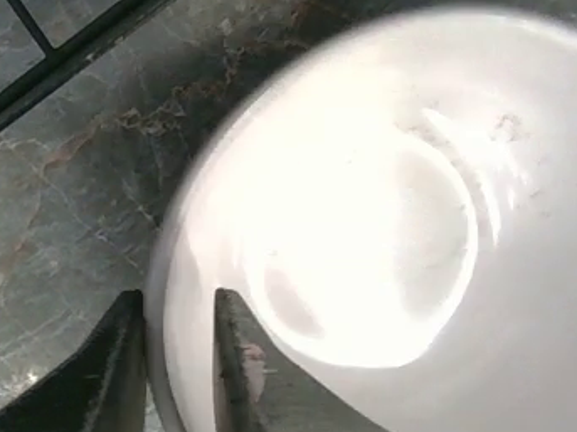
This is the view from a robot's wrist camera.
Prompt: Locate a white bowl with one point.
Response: (458, 231)

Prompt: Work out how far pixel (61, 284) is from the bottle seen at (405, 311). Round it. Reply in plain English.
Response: This image doesn't seem to have a bottle in it.

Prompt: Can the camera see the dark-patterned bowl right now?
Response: No

